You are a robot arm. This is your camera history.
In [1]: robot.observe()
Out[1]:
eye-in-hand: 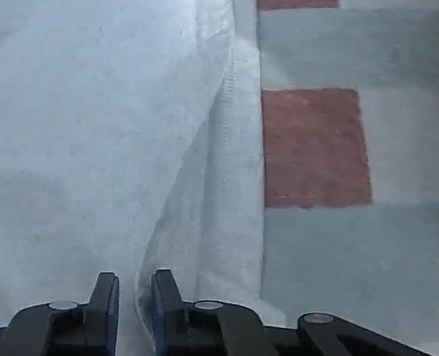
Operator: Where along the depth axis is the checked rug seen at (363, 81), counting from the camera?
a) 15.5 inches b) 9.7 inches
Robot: b)
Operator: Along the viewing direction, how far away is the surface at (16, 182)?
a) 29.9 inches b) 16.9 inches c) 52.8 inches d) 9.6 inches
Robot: d)
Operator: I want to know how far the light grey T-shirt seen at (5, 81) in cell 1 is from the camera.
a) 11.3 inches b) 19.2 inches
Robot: a)
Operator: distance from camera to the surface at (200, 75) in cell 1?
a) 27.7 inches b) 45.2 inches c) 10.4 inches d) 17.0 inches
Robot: c)
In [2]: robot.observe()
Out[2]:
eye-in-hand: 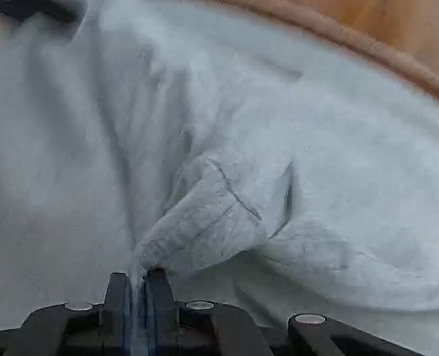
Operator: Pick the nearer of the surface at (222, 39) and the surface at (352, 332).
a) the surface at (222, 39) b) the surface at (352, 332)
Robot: b)
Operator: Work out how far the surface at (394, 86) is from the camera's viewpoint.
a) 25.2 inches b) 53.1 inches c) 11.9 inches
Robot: c)
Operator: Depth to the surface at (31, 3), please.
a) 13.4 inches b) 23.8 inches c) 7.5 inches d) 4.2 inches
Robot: c)
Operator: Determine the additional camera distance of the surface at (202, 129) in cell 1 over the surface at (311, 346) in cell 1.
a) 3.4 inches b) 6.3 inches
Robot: b)
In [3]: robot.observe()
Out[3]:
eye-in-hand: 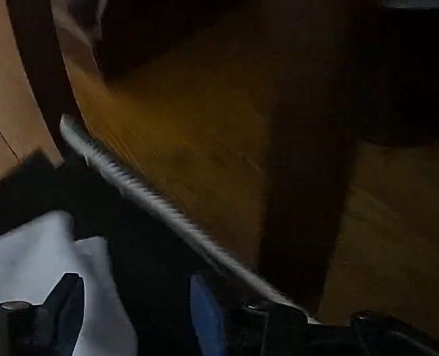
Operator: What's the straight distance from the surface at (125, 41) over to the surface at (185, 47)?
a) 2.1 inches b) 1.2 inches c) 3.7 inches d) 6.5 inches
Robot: c)
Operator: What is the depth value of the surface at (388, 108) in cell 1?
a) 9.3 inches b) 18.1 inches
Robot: a)
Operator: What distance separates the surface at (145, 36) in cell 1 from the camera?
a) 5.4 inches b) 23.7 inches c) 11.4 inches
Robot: c)
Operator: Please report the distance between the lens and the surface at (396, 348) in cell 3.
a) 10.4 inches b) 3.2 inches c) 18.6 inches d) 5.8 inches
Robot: b)
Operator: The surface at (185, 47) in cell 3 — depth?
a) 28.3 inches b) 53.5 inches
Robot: a)
